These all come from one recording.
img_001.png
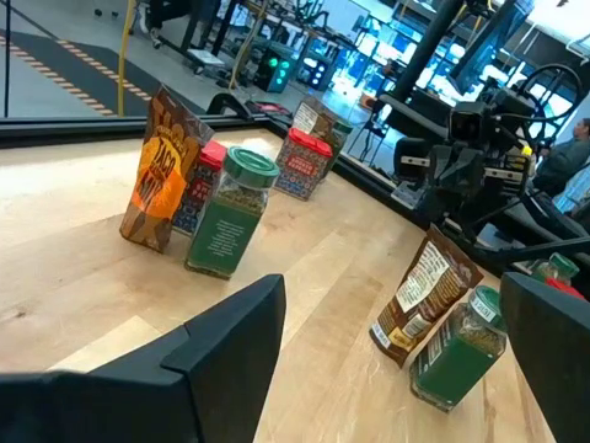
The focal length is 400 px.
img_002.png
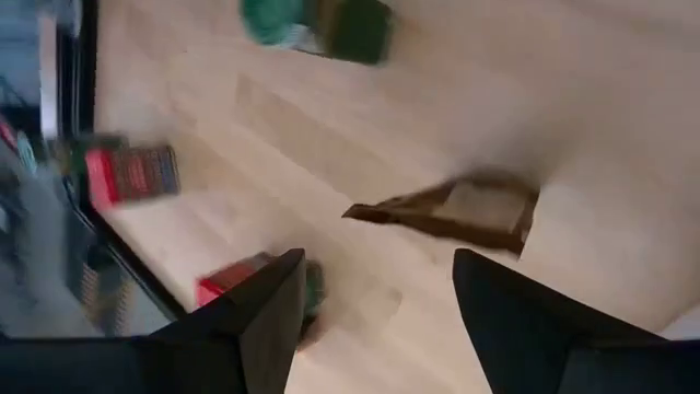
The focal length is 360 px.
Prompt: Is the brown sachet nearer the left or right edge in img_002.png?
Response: Right.

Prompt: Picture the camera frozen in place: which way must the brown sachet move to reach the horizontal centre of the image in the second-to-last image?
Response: Left.

